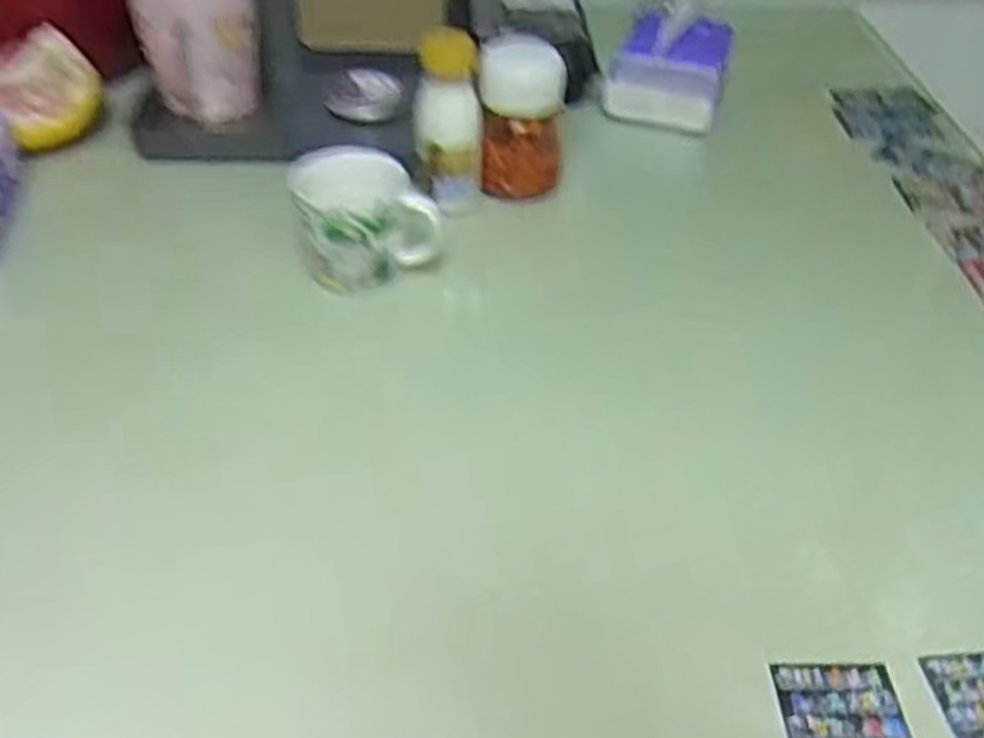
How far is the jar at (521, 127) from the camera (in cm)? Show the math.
Edge pixels: (519, 33), (519, 200)
True size ≈ 13.7 cm
Size in pixels = 200 − 33 = 167 px
Focal length ≈ 960 px
Depth = focal length × true size ÷ size in pixels = 960 × 13.7 ÷ 167 = 78.8 cm
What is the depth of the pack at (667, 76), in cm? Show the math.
Edge pixels: (685, 4), (658, 127)
True size ≈ 11.8 cm
Size in pixels = √((685 − 658)² + (127 − 4)²) = 126 px
Depth = focal length × true size ÷ size in pixels = 960 × 11.8 ÷ 126 = 89.9 cm
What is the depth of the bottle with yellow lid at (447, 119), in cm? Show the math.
Edge pixels: (447, 26), (447, 212)
True size ≈ 14.8 cm
Size in pixels = 212 − 26 = 186 px
Depth = focal length × true size ÷ size in pixels = 960 × 14.8 ÷ 186 = 76.4 cm
